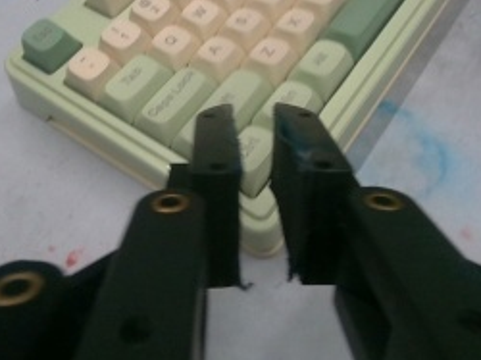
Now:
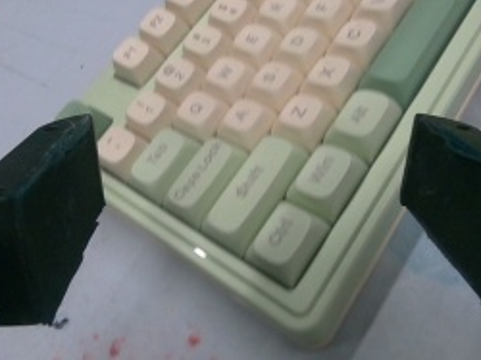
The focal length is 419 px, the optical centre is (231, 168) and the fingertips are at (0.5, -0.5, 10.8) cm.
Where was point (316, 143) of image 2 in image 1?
[281, 79]
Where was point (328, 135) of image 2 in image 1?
[292, 73]
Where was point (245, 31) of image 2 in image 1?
out of view
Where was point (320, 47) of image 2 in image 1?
[288, 1]
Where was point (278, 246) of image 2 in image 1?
[246, 159]
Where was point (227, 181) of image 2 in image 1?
[200, 104]
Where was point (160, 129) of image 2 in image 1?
[135, 55]
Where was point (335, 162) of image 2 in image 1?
[298, 95]
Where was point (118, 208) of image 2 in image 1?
[86, 124]
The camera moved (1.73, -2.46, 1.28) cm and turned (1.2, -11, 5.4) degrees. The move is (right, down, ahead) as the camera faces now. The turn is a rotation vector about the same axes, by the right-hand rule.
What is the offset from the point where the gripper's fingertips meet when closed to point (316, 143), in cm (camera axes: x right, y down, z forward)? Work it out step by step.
Same point in image 1: (281, 79)
Lens distortion: small
Corrected for the turn = (281, 79) rotated by (-1.2, 11, -5.4) degrees = (356, 76)
Parallax in y = 76 - 143 = -67 px
Pixels from centre = 76 - 168 = -92 px
Depth = (focal length * move down - pixels from centre * move ahead) / parallax = (419 * (-2.46) - (-92) * 1.28) / (-67) = (-1030.74 - (-117.76)) / (-67) = -912.98 / (-67) = 13.6 cm
Right of the camera = (x - centre x) * depth / focal length = (316 - 231) * 13.6 / 419 = 2.8 cm
Down from the camera = (y - centre y) * depth / focal length = (143 - 168) * 13.6 / 419 = -0.8 cm
Offset = (right, down, depth) - fingertips = (2.8, -0.8, 13.6) - (0.5, -0.5, 10.8) = (2.3, -0.3, 2.8) cm
Between the fingers? no
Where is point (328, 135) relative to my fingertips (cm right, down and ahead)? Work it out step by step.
Same point in image 1: (292, 73)
Lens distortion: small
Corrected for the turn = (292, 73) rotated by (-1.2, 11, -5.4) degrees = (368, 69)
Parallax in y = 69 - 135 = -66 px
Pixels from centre = 69 - 168 = -99 px
Depth = (focal length * move down - pixels from centre * move ahead) / parallax = (419 * (-2.46) - (-99) * 1.28) / (-66) = (-1030.74 - (-126.72)) / (-66) = -904.02 / (-66) = 13.7 cm
Right of the camera = (x - centre x) * depth / focal length = (328 - 231) * 13.7 / 419 = 3.2 cm
Down from the camera = (y - centre y) * depth / focal length = (135 - 168) * 13.7 / 419 = -1.1 cm
Offset = (right, down, depth) - fingertips = (3.2, -1.1, 13.7) - (0.5, -0.5, 10.8) = (2.7, -0.6, 2.9) cm
Between the fingers? no
